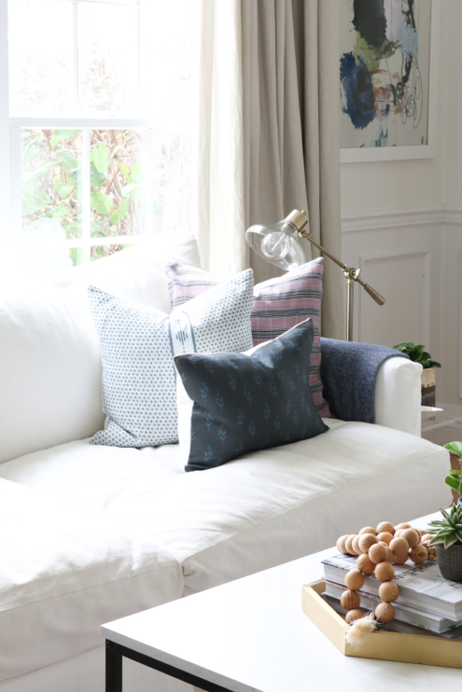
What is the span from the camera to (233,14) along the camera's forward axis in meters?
3.28

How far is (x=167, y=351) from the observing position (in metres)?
2.61

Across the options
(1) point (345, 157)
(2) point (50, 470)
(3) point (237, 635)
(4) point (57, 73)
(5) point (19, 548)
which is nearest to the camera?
(3) point (237, 635)

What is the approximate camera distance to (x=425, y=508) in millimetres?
2530

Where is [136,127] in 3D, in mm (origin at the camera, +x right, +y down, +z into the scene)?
(-320, -744, 3441)

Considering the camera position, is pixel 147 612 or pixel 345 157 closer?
pixel 147 612

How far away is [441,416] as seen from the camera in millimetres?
3332

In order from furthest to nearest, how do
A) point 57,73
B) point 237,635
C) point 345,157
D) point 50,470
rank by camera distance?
point 345,157, point 57,73, point 50,470, point 237,635

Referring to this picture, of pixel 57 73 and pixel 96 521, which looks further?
pixel 57 73

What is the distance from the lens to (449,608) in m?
1.35

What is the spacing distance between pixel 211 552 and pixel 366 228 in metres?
2.44

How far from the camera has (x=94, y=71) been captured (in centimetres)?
332

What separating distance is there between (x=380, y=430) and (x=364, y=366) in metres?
0.20

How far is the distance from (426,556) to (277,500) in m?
0.73

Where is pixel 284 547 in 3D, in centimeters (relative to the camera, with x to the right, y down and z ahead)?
(11, 43, 215)

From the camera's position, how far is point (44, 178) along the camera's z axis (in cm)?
321

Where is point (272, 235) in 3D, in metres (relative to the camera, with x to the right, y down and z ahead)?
(0.12, -0.32, 2.97)

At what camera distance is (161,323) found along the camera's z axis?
8.69 ft

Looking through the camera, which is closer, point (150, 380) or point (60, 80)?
point (150, 380)

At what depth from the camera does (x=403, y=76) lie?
14.1 ft

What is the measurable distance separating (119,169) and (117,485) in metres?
1.45

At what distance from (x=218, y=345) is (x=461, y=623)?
1.36 meters

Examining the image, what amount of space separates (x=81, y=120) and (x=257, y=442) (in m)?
1.38
